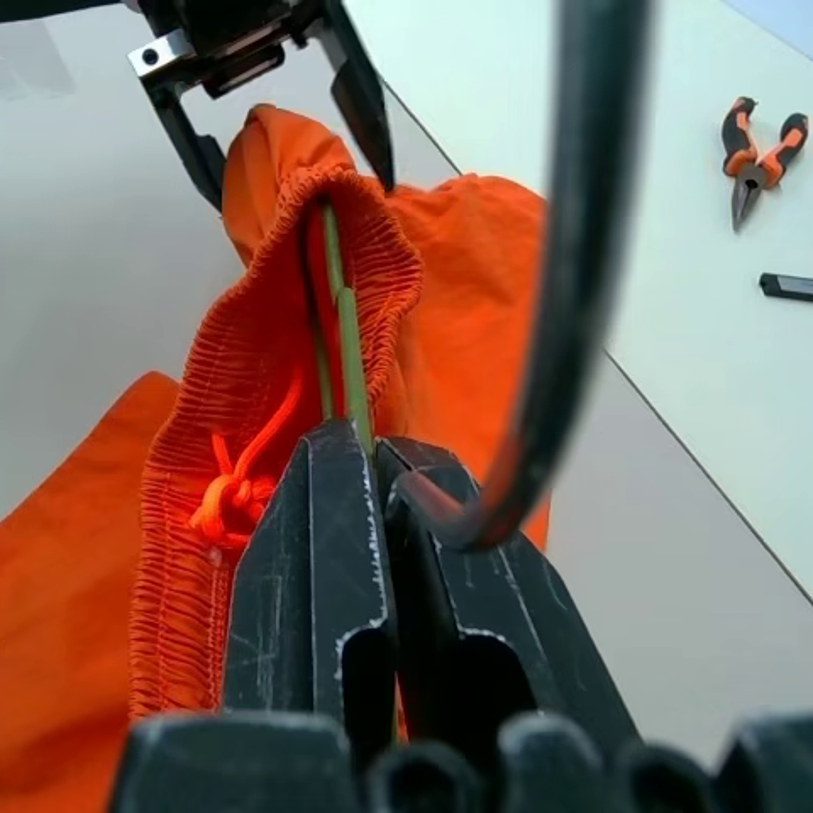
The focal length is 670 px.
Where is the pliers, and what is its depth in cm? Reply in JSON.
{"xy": [757, 173], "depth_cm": 45.0}
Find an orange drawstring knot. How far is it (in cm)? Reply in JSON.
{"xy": [234, 490], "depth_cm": 14.3}
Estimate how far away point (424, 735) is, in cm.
6.5
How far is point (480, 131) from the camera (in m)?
0.492
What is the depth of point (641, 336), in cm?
37.5
